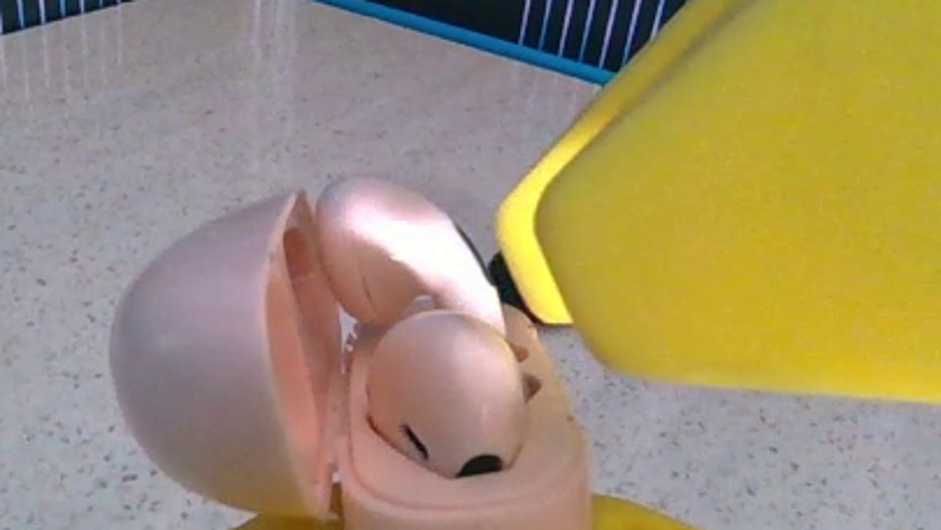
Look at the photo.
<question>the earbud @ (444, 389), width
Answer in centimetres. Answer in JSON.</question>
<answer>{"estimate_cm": 1.3}</answer>
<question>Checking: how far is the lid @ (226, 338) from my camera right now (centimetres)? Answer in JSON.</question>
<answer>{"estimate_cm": 6.6}</answer>
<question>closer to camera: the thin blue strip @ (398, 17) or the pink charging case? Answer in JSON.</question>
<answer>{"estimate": "pink charging case"}</answer>
